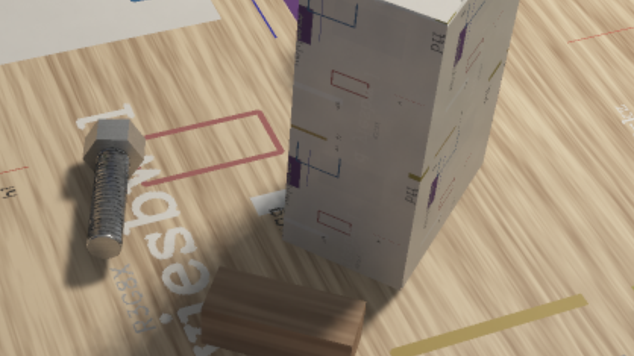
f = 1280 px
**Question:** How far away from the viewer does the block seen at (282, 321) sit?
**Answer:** 52.2 centimetres

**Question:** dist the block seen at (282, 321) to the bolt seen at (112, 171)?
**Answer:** 11.8 centimetres

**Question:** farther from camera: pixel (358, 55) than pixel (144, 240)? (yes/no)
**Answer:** No

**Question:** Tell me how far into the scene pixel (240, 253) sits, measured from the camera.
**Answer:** 57.8 centimetres

